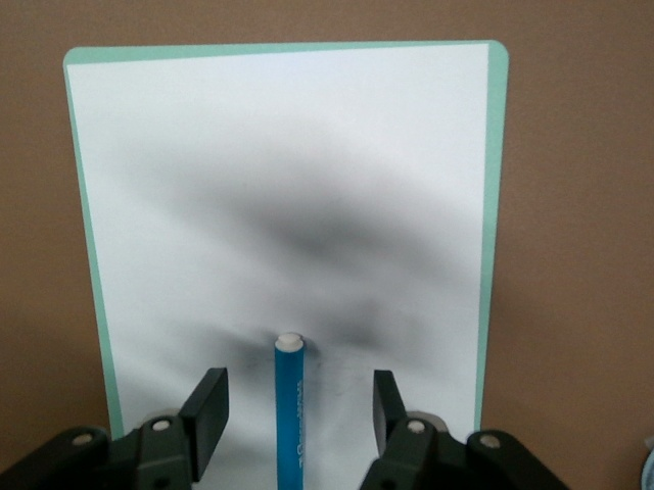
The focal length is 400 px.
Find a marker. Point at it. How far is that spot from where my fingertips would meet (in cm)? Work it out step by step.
Where the fingertips would meet: at (303, 390), depth ≈ 16.4 cm
Marker: at (288, 409), depth ≈ 21.5 cm
Ahead = object depth − fingertip depth = 21.5 − 16.4 = 5.1 cm
Right of the fingertips ≈ -1.1 cm
Down from the fingertips ≈ 2.9 cm
Straight-line distance = √(ahead² + right² + down²) = √(5.1² + (-1.1)² + 2.9²) = 6.0 cm
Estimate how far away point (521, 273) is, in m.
0.213
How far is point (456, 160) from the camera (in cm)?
20.2
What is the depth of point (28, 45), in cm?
19.9
